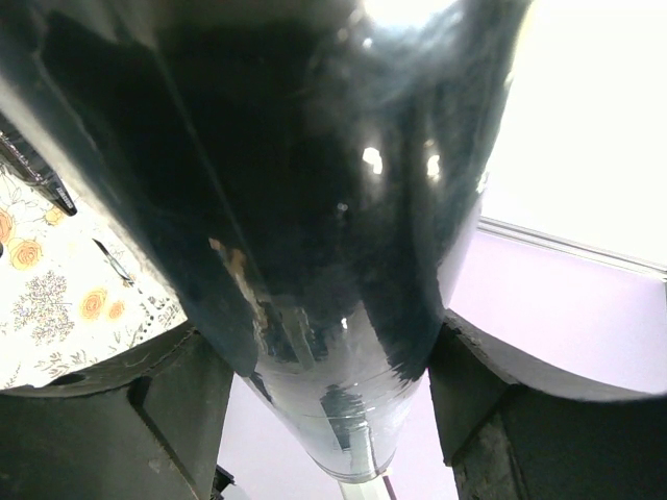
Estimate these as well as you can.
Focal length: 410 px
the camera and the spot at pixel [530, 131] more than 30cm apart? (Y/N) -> Y
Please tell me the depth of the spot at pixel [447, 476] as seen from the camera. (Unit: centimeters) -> approx. 81.9cm
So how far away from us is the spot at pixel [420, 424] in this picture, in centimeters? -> approx. 85.5cm
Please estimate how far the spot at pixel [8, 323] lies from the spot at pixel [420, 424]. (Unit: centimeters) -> approx. 75.2cm
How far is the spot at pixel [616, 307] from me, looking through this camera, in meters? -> approx. 0.973m
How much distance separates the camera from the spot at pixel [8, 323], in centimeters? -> approx. 33.9cm
